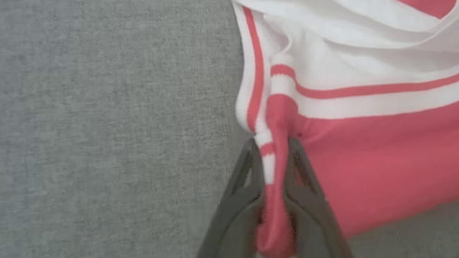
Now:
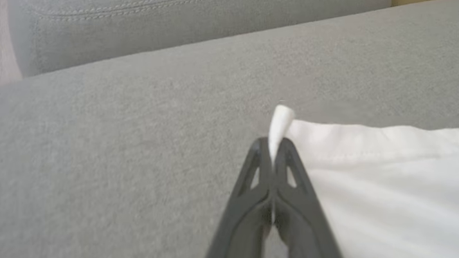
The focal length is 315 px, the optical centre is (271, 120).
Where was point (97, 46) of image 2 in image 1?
out of view
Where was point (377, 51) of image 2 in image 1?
out of view
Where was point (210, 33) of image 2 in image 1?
out of view
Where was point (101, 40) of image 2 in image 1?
out of view
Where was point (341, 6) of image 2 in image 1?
out of view
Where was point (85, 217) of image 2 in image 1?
out of view
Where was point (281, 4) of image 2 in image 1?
out of view
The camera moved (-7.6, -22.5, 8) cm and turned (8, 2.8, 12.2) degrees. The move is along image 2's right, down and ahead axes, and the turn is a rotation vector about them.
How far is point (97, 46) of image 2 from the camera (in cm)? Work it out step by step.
Same point in image 1: out of view, so can't triangulate
Depth by eye ≈ 34.9 cm
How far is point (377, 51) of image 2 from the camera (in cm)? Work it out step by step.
Same point in image 1: out of view, so can't triangulate
Depth by eye ≈ 28.3 cm
